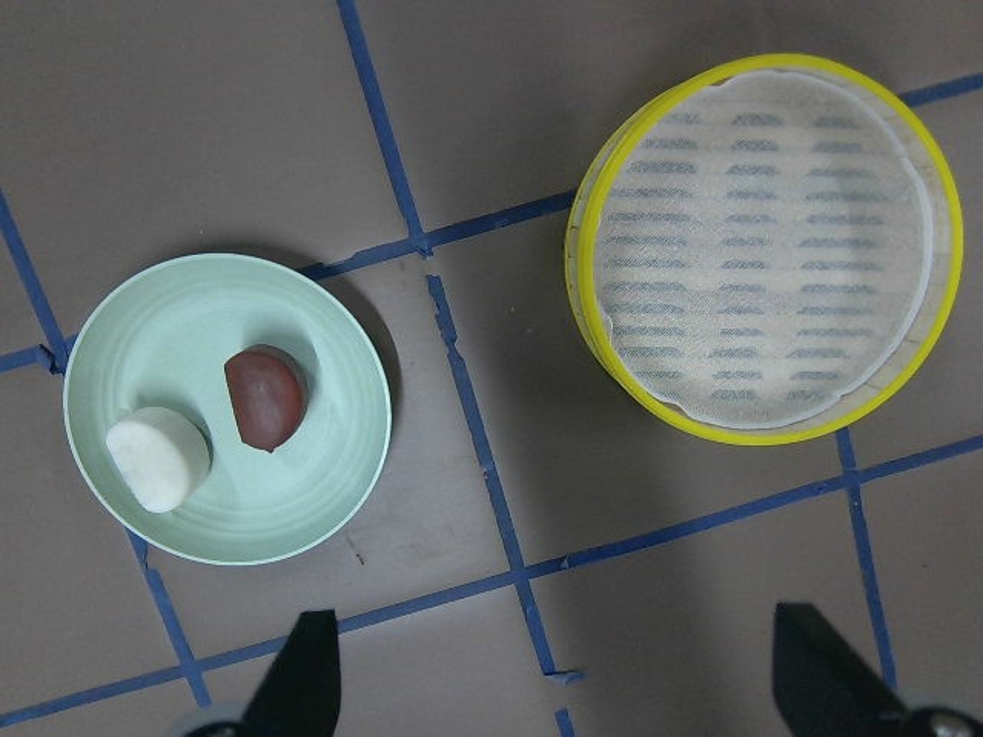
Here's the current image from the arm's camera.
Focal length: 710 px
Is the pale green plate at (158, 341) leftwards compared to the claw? Yes
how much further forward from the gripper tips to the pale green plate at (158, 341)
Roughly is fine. 0.30 m
